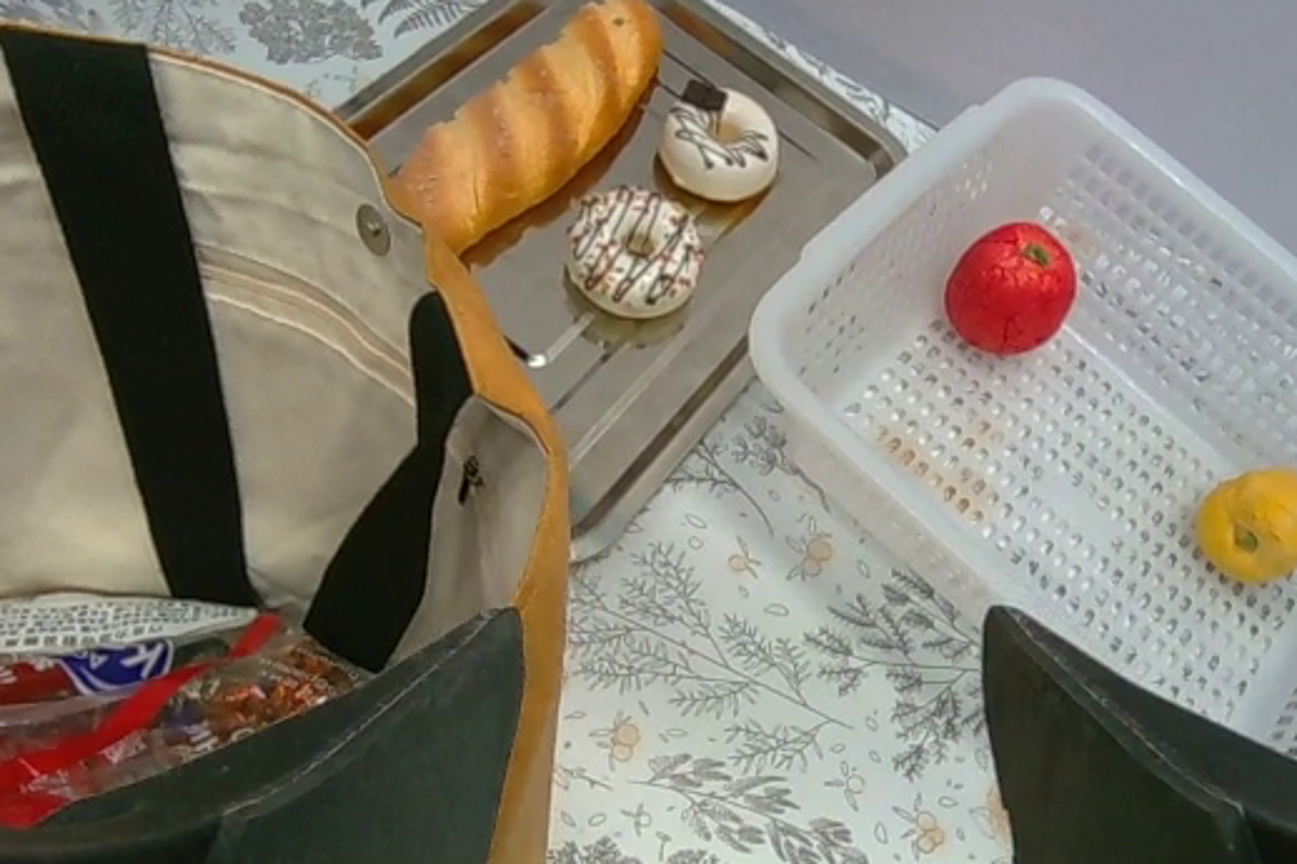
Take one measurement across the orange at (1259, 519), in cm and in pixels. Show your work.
True size ≈ 5.6 cm
Edges: (1245, 475), (1280, 579)
Apparent size = sqrt((1280 - 1245)^2 + (579 - 475)^2) = 110 px
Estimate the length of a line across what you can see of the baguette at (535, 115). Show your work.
True size ≈ 6.1 cm
Edges: (504, 76), (579, 171)
Apparent size = sqrt((579 - 504)^2 + (171 - 76)^2) = 121 px
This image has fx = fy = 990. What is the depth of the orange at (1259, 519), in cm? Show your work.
Distance from the camera = focal length * true size / apparent size = 990 * 5.6 / 110 = 50.4 cm
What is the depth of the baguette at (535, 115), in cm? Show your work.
Distance from the camera = focal length * true size / apparent size = 990 * 6.1 / 121 = 49.9 cm
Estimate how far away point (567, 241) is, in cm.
52.1
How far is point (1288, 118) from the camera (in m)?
0.554
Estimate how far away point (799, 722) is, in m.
0.453
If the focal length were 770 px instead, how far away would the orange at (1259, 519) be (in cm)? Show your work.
Distance from the camera = focal length * true size / apparent size = 770 * 5.6 / 110 = 39.2 cm
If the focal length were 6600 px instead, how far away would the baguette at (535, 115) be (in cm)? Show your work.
Distance from the camera = focal length * true size / apparent size = 6600 * 6.1 / 121 = 332.7 cm
